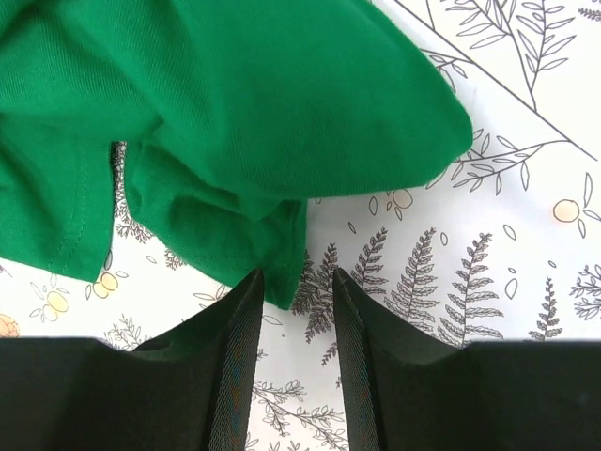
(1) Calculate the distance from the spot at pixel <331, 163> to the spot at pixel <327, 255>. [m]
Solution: Approximately 0.06 m.
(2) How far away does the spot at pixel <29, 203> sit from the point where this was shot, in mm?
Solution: Approximately 160 mm.
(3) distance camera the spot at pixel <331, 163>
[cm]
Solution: Approximately 10 cm.
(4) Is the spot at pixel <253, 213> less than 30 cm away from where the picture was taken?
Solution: Yes.
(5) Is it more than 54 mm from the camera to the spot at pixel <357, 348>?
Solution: Yes.
